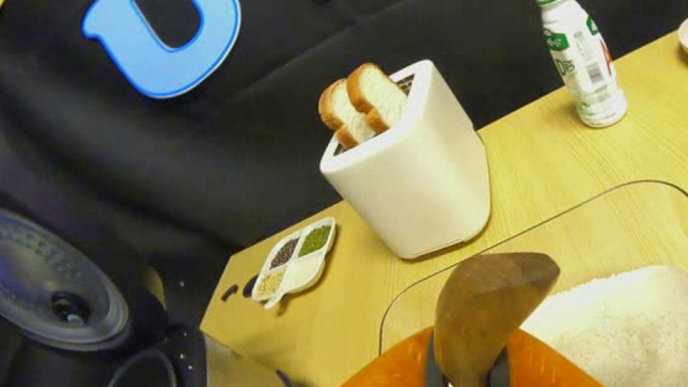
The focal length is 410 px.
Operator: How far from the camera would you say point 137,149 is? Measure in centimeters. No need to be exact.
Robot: I'd estimate 78 centimeters.
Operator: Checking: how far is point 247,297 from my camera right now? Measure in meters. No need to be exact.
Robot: 0.68 meters, roughly.
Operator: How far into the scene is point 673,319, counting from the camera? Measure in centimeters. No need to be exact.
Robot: It's roughly 18 centimeters from the lens.
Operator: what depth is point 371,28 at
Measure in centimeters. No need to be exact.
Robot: About 61 centimeters from the camera.
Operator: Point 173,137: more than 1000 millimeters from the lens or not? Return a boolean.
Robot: False
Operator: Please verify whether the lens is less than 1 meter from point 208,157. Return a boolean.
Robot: True
